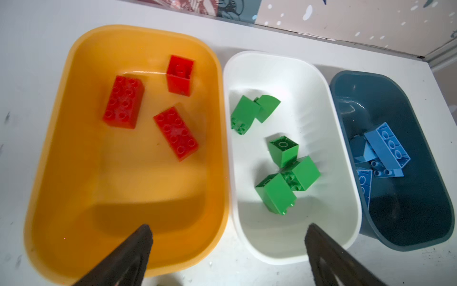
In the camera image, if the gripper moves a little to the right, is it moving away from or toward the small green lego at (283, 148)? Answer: Toward
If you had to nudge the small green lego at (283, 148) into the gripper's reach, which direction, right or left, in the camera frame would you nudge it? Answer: Left
